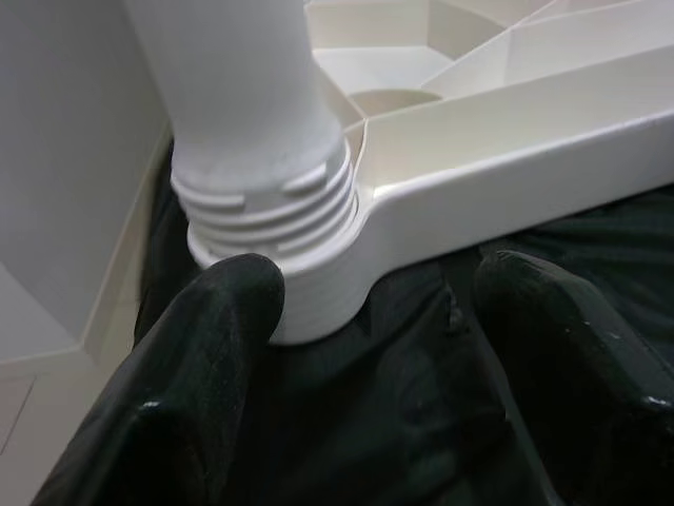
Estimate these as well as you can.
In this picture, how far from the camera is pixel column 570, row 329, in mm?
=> 65
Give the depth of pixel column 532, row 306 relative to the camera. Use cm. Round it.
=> 7
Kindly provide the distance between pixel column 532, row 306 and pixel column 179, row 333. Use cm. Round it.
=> 6
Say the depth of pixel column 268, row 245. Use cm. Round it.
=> 11
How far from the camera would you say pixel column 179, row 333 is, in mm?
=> 64
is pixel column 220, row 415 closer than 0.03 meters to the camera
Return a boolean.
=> false
